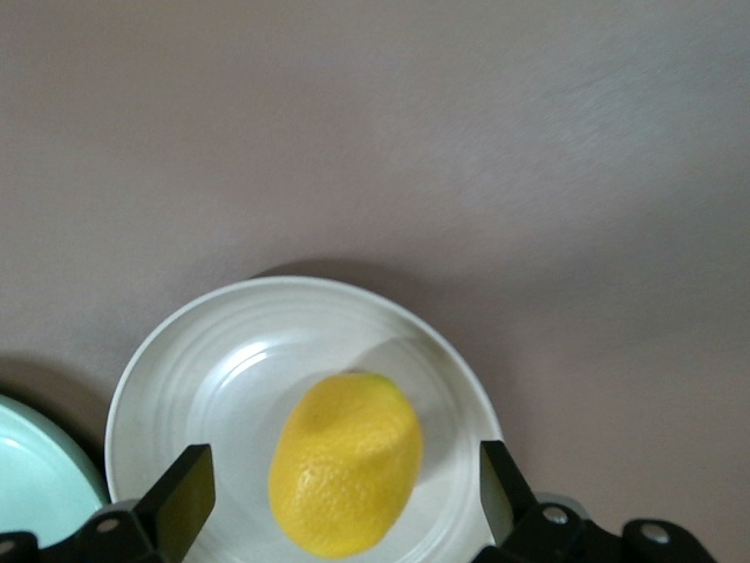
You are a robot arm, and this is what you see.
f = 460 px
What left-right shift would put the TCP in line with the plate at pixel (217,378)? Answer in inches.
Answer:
Left: 2.8 in.
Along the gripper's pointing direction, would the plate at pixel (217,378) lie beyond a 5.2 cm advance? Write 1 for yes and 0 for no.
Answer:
1
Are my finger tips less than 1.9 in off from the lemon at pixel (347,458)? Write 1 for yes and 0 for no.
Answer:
1
